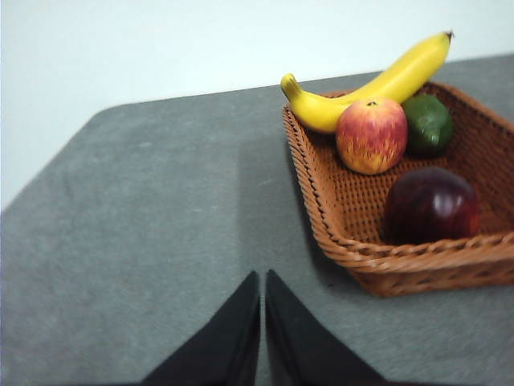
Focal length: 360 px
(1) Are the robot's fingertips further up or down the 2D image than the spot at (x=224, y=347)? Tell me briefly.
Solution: The robot's fingertips are further up in the 2D image.
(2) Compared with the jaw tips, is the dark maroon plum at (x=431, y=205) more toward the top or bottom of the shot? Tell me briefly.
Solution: The dark maroon plum at (x=431, y=205) is nearer the top of the shot than the jaw tips.
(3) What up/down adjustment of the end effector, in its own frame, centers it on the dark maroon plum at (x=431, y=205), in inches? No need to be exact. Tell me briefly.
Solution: You'd move 1 in down.
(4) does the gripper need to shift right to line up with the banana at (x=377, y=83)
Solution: Yes
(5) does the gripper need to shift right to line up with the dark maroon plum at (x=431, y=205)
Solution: Yes
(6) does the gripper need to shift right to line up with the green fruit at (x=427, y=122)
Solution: Yes
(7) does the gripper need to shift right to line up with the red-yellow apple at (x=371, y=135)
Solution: Yes
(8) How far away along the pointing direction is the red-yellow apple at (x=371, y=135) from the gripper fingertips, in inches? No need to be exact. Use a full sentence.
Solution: The approach depth from the fingertips to the red-yellow apple at (x=371, y=135) is about 9 in.
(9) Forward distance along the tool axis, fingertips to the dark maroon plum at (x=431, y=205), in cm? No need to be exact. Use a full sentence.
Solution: The approach-axis offset between the TCP and the dark maroon plum at (x=431, y=205) is 12 cm.
